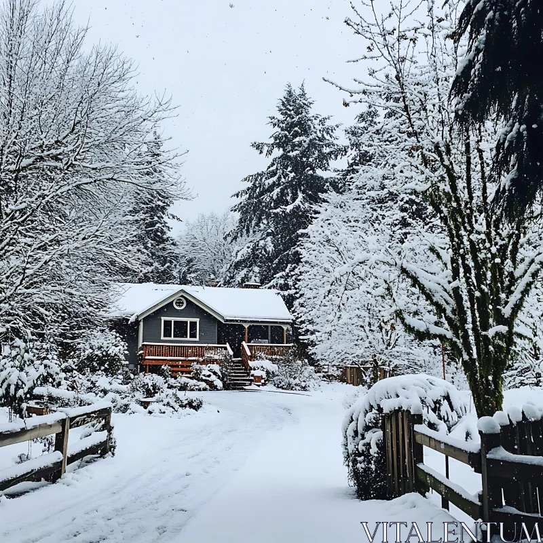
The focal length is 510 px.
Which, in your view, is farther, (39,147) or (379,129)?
(39,147)

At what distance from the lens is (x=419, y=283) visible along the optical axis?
6.36 m

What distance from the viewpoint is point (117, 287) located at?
15555mm

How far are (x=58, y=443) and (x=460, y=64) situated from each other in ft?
22.9

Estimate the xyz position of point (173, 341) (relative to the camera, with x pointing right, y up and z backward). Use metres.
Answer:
(-6.23, -4.46, -32.31)

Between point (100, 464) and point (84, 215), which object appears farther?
point (84, 215)

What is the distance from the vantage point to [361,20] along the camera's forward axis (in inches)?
267

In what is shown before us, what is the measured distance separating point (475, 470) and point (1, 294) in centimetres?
831

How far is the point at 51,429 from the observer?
22.9ft

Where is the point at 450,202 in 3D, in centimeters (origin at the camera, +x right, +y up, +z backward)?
(221, 85, -628)

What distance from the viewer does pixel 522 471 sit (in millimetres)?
3445

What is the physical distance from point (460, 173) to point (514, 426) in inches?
154

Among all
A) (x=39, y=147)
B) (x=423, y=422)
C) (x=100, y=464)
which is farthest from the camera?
(x=39, y=147)

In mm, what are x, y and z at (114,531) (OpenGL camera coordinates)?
(-1587, -2630, -5141)

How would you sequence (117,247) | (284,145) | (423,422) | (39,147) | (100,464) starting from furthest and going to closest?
(284,145) > (117,247) > (39,147) > (100,464) > (423,422)

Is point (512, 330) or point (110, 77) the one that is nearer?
point (512, 330)

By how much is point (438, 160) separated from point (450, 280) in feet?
5.05

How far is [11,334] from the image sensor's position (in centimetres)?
1149

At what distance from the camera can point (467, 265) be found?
604 centimetres

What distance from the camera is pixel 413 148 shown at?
21.1 feet

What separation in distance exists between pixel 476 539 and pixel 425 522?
0.72 metres

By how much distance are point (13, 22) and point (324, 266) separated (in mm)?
11871

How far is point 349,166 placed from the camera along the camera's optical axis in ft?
124
